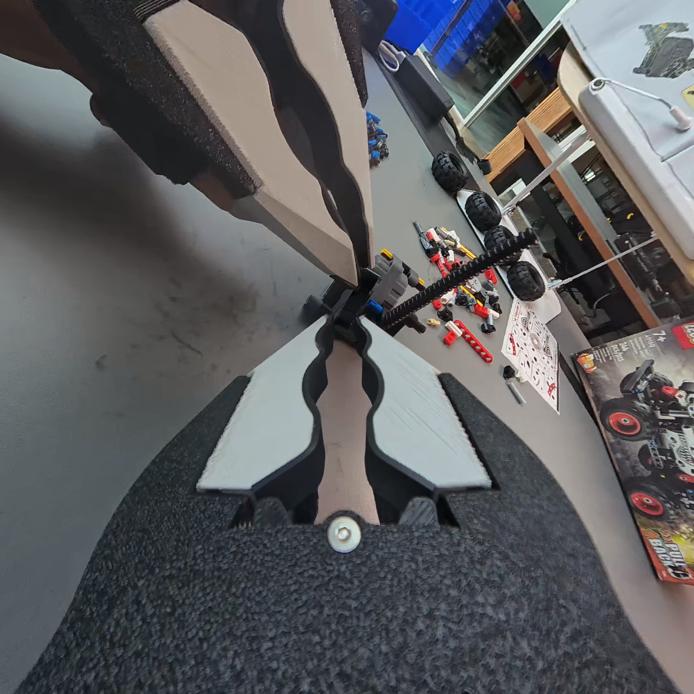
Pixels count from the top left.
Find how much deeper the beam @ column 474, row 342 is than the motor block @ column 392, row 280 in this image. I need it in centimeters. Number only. 11.6
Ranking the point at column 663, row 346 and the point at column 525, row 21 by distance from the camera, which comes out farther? point at column 525, row 21
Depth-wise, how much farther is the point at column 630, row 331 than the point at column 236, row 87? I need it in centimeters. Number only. 148.7
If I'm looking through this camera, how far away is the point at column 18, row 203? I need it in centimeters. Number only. 12.3
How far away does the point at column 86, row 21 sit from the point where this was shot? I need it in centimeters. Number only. 6.2
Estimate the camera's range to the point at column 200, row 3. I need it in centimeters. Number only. 8.9
